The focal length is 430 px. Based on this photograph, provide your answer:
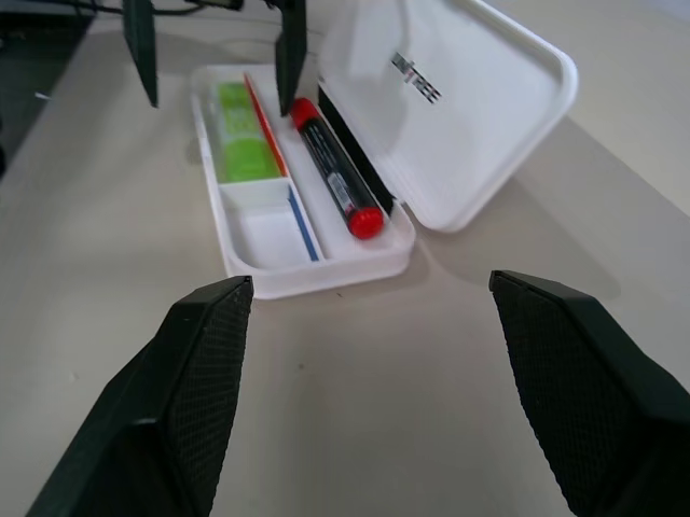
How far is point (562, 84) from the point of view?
6.36 inches

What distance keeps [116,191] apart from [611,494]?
0.794 ft

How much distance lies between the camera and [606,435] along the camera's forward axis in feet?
0.200

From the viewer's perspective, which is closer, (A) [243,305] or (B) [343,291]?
(A) [243,305]

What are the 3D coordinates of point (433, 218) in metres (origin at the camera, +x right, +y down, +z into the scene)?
(0.045, -0.019, 0.200)

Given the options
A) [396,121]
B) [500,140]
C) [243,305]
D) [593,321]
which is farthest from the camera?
[396,121]

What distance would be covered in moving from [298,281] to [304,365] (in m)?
0.038

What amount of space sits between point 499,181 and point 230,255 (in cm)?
12.0

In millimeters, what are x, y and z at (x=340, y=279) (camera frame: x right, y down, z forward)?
(1, 10, 199)

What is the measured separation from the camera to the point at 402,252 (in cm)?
20.5

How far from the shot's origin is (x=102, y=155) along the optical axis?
0.248 metres

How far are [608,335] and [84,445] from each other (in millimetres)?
79

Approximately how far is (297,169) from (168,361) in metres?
0.210

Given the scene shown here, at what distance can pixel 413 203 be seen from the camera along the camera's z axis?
21.2 cm

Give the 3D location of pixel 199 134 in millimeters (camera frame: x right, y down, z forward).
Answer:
(-84, -75, 257)

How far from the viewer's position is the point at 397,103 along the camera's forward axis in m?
0.241

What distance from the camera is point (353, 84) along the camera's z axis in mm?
275

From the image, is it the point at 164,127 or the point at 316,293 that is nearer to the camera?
the point at 316,293

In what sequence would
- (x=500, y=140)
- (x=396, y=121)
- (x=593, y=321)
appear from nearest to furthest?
(x=593, y=321) < (x=500, y=140) < (x=396, y=121)

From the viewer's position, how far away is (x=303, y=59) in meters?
0.242

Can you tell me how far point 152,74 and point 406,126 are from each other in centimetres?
13.7

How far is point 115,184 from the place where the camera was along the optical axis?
0.232 m

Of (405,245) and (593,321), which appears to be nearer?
(593,321)
